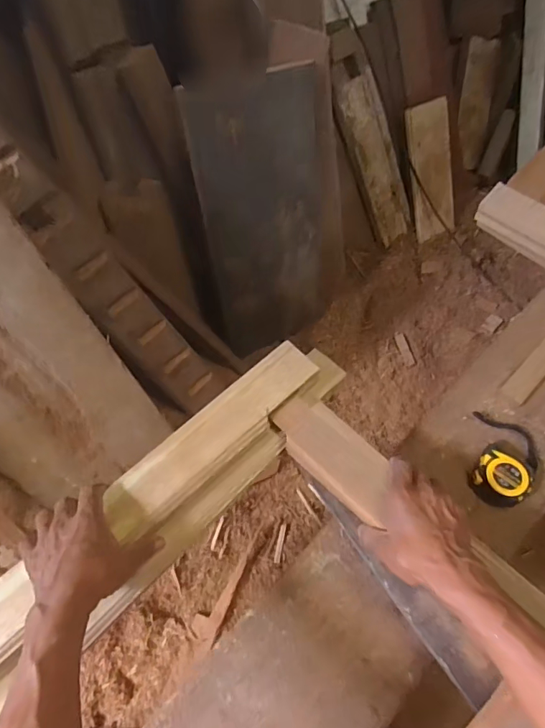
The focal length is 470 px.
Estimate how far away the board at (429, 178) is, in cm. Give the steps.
Opposite edges: (424, 103), (435, 238)
Physical span ~ 40.5 cm
Span in the image = sqrt((435 - 424)**2 + (238 - 103)**2) = 135 px
Distance = focal length * physical span / span in the image = 470 * 40.5 / 135 = 141.0 cm
